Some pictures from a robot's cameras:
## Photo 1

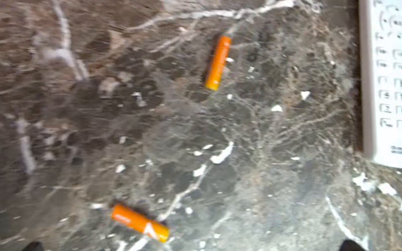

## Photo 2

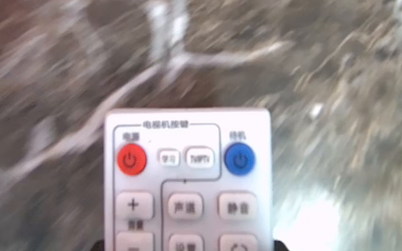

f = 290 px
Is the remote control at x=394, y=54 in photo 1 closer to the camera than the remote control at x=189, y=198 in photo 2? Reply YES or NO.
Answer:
NO
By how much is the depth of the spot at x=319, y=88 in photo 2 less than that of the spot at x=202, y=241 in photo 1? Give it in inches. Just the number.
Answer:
4.5
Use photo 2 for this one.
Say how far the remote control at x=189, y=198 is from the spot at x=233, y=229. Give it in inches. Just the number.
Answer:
0.6
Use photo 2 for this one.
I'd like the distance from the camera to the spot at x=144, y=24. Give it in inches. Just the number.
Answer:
4.5
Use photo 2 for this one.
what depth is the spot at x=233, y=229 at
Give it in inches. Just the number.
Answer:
3.4
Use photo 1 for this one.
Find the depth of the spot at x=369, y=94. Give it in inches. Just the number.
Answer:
9.7
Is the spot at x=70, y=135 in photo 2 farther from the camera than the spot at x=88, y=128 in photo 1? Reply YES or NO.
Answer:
NO
